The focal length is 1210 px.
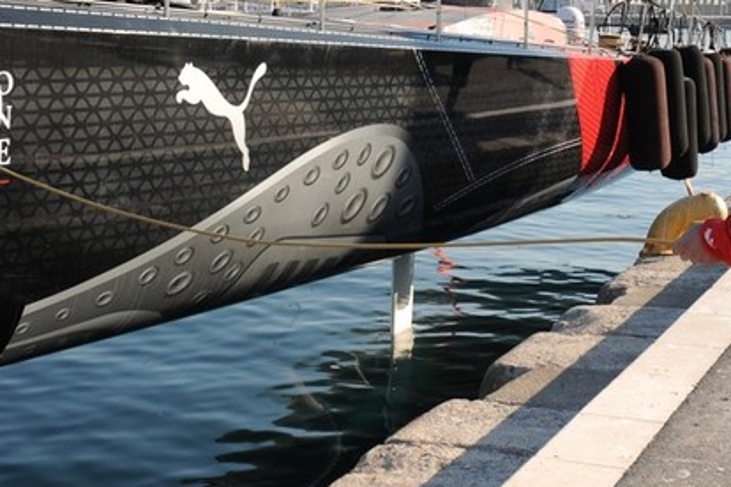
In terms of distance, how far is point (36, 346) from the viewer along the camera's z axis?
602cm

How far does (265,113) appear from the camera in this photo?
684 cm

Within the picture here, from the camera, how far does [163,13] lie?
21.4 ft

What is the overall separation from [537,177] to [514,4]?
8.95 feet

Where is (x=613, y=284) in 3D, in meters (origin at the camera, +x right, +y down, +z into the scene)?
(1.93, 0.31, 10.14)

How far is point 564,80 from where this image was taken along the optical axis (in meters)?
10.6

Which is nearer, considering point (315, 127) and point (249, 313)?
point (315, 127)

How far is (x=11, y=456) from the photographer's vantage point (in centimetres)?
740

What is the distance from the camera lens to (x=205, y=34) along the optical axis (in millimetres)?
6406

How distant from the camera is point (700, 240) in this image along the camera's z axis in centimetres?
347

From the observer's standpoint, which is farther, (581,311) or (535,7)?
(535,7)

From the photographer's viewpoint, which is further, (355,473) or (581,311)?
(581,311)

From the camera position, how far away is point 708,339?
23.2 ft

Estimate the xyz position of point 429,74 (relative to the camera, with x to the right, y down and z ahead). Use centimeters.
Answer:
(43, -115, 833)

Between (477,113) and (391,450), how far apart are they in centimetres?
386

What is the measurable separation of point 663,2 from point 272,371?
7.51 m

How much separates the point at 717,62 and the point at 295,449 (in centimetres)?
752

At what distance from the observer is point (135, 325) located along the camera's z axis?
21.6 ft

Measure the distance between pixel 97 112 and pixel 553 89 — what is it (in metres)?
5.38

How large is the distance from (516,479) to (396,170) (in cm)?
352

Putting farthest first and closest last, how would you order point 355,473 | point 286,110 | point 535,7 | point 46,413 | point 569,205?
point 569,205, point 535,7, point 46,413, point 286,110, point 355,473

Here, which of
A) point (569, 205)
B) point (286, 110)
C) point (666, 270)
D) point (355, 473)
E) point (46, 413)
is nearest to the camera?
point (355, 473)

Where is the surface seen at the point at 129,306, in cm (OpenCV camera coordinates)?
(-126, 34, 645)
